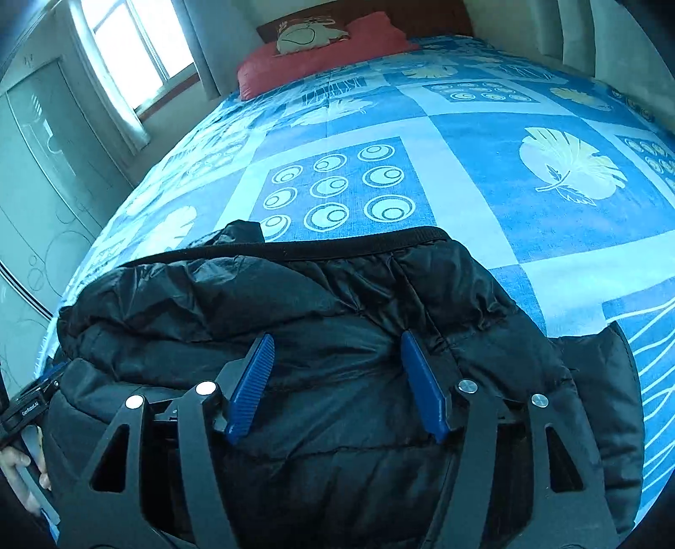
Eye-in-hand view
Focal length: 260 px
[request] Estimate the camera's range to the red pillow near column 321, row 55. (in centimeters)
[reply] 78.4
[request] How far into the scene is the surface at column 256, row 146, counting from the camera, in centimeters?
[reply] 37.2
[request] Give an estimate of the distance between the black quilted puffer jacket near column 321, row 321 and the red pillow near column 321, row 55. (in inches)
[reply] 44.3
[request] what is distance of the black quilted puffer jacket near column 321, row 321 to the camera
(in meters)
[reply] 0.119
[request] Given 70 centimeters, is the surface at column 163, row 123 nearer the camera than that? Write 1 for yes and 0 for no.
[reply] 0
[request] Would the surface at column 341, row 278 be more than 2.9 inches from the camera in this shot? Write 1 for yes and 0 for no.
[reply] 1
